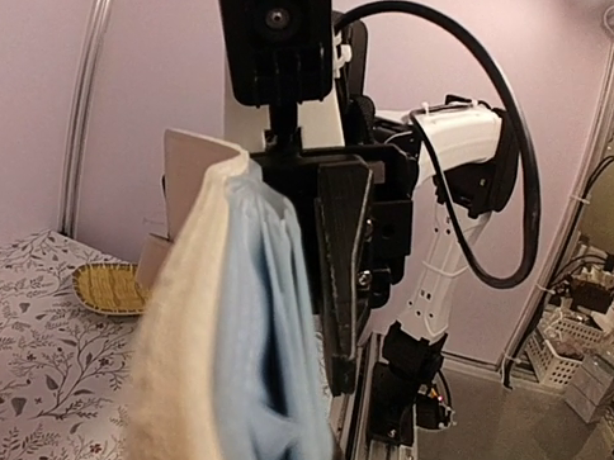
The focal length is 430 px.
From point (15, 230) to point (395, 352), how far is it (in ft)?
2.541

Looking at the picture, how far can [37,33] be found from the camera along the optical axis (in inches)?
25.57

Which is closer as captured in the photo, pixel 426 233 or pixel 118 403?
pixel 118 403

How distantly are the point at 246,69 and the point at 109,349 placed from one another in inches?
22.32

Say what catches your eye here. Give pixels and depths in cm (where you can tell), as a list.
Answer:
- woven straw basket (109, 288): 71.4 cm
- card holder (242, 356)

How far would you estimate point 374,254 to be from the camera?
7.36 inches

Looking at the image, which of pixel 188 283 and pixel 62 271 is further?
pixel 62 271

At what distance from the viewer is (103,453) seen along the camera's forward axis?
403 millimetres

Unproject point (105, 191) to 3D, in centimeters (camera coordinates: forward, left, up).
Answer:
(89.4, 45.0, 8.3)

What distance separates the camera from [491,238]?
30.25 inches

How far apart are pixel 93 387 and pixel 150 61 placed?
0.637 m

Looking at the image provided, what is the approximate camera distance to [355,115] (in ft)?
0.852

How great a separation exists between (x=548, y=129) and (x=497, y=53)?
0.166m

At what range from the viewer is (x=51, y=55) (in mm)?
709

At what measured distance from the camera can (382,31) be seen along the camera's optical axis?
2.327 feet

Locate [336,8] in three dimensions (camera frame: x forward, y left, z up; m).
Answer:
(0.717, -0.060, 0.404)

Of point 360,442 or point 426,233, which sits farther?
point 426,233

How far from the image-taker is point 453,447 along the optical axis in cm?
56.7
